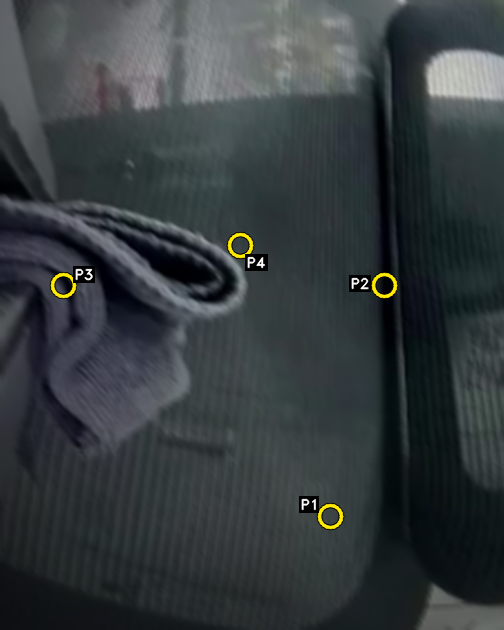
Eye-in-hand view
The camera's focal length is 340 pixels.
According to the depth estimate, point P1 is 165 millimeters from the camera.
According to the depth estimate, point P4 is 177 millimeters from the camera.
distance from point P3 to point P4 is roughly 107 millimeters
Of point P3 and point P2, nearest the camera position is point P3.
